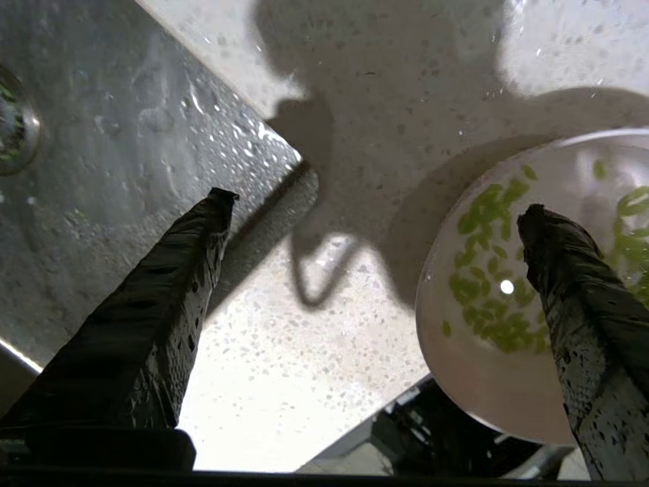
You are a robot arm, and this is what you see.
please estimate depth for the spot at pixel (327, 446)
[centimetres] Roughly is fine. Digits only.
26
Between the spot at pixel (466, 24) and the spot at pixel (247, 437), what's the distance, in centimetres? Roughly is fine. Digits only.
26
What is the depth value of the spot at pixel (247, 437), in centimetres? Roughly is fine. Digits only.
27
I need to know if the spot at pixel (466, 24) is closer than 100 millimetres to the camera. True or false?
False
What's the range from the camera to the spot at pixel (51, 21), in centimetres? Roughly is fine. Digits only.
21
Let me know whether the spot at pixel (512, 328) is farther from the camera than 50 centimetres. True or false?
False
